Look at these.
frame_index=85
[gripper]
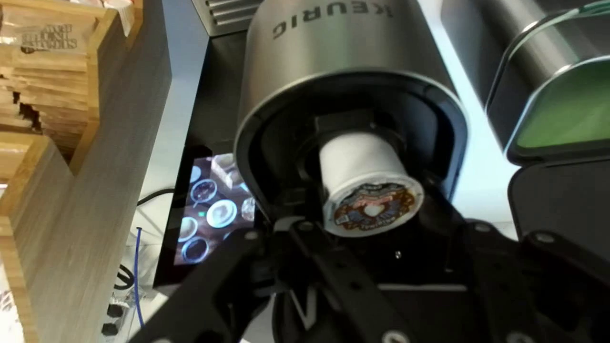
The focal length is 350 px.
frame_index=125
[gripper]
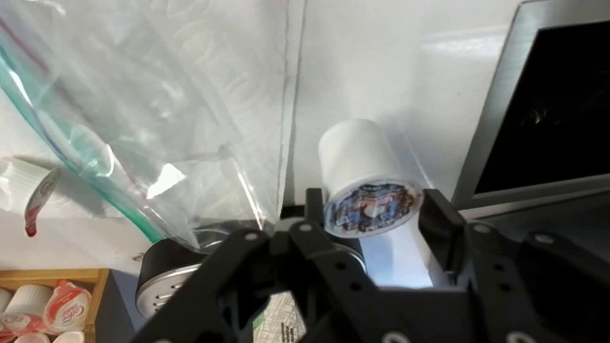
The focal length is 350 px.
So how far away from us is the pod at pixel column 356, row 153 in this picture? Around 15.6cm.
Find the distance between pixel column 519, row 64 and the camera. It's about 20.9cm away.
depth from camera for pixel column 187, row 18 About 16.6cm.
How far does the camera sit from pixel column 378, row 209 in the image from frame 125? Approximately 15.9cm.
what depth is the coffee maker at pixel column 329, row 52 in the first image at That's 14.4cm.
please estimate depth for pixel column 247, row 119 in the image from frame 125 Around 21.2cm.
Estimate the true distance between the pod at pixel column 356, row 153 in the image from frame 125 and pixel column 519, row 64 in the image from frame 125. Just about 13.0cm.
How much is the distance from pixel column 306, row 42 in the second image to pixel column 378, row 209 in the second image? It's about 9.4cm.
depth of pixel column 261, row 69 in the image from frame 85 Maybe 16.3cm.
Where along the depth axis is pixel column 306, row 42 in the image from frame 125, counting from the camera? Depth: 18.3cm.
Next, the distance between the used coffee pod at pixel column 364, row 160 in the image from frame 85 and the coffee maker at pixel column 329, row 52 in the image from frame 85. Around 4.7cm, point to point.
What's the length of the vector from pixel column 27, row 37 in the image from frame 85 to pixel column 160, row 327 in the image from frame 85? Around 28.0cm, point to point.
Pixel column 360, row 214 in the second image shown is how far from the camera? I'd estimate 15.9cm.
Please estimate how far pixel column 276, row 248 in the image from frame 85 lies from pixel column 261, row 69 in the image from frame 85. Roughly 8.7cm in a straight line.
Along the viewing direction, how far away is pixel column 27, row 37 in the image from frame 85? Around 25.6cm.
